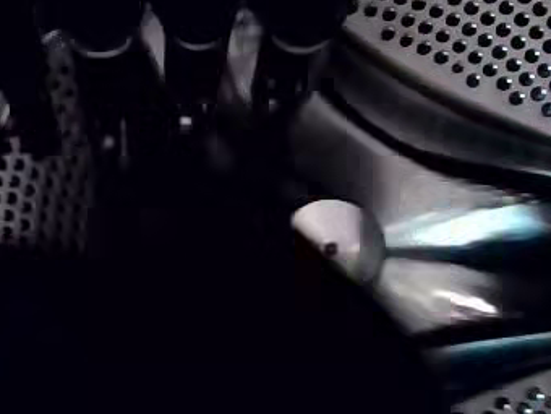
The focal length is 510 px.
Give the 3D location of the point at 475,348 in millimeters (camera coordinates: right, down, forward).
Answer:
(43, 32, 120)

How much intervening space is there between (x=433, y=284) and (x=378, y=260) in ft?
0.04

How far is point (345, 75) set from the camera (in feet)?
0.41

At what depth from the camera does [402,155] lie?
0.414ft

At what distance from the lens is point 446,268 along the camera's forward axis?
12.4 cm

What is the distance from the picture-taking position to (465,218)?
12.6 cm

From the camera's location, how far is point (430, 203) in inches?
4.97

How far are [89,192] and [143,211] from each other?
0.039ft

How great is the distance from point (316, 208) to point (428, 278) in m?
0.03

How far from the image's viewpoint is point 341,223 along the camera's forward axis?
0.394 ft

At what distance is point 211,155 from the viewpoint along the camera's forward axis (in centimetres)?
10.5

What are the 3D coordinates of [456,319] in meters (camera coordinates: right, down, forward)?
(0.039, 0.025, 0.121)

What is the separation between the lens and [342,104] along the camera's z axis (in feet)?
0.41

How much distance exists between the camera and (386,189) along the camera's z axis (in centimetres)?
12.5

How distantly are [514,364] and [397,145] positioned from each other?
0.06 meters

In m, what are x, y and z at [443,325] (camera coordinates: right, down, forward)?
(0.036, 0.027, 0.120)

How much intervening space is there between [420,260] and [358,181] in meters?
0.02
